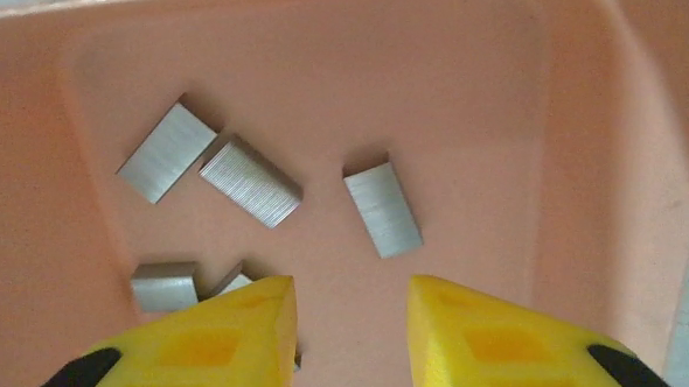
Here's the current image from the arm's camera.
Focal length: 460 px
From the tips of the fingers, how far forward along the approach axis is the staples at [252, 182] in centimetres? No need to be exact. Number only.

3

Side offset from my fingertips to the orange tray at [599, 139] in centimetres? No need to be exact. Number only. Count right as positive.

+5

Tell me the distance from the camera to the orange tray at [599, 139]. Report lengths in centimetres. No need to be exact. Number only.

9

quick check: the staples at [252, 182] left or right of the tool tip

left

